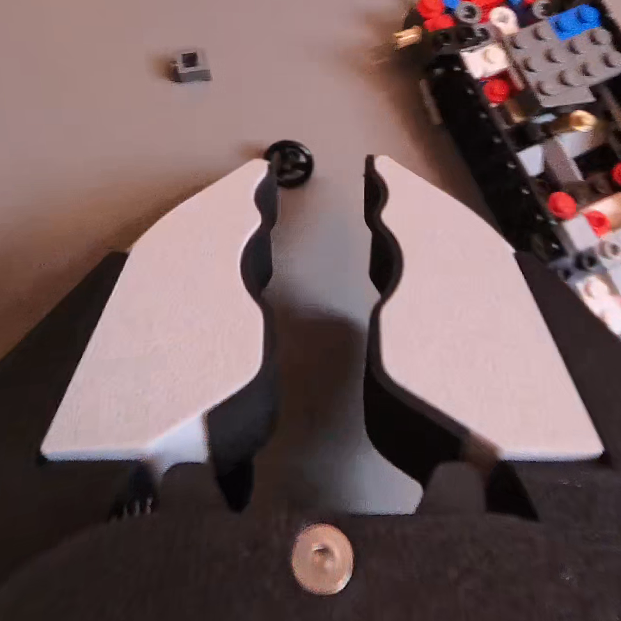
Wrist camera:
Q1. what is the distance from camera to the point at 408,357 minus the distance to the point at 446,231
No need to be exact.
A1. That's about -2 cm.

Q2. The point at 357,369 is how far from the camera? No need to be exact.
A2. That's 16 cm.

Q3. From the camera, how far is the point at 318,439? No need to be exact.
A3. The depth is 16 cm.

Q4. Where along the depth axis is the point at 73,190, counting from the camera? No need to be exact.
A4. The depth is 15 cm.

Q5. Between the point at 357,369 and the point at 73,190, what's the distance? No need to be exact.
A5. I get 10 cm.

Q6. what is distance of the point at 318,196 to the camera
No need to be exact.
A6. Roughly 16 cm from the viewpoint.

